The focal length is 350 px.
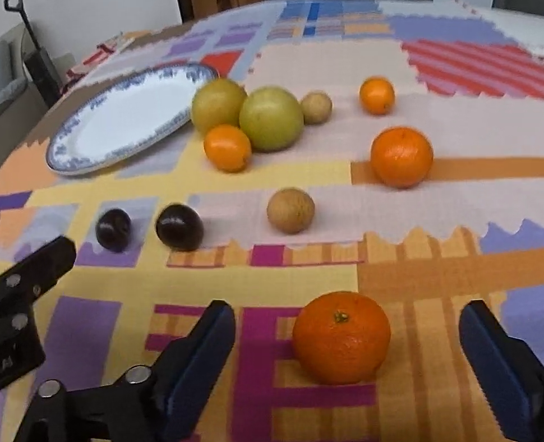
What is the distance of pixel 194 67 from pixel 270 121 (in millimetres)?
220

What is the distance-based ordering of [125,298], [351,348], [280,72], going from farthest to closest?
[280,72] > [125,298] > [351,348]

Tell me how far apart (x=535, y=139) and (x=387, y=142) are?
15.0 cm

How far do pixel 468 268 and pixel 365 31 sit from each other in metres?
0.416

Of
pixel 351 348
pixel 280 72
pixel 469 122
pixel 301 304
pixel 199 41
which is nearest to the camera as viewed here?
pixel 351 348

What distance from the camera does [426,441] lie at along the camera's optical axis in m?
0.113

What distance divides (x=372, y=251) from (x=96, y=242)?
19.3 centimetres

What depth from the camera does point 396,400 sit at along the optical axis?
0.424ft

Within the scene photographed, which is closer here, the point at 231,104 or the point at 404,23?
the point at 231,104

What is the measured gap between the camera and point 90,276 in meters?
0.213

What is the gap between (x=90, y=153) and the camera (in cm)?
32.1

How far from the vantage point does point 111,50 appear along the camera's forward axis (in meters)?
1.375

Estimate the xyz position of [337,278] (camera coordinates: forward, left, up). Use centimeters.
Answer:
(17.8, -3.4, -3.0)

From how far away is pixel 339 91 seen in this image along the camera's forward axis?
31.5cm

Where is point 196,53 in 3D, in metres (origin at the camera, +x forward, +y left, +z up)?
(0.477, 0.127, 0.249)

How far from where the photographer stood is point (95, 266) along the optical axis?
21.8 cm

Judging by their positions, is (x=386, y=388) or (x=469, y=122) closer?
(x=386, y=388)

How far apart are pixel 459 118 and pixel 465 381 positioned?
0.222m

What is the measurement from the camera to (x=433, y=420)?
11.8 centimetres

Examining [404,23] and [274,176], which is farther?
[404,23]

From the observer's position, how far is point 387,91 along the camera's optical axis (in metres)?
0.258

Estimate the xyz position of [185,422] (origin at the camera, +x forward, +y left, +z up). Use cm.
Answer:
(7.3, 2.4, -4.8)
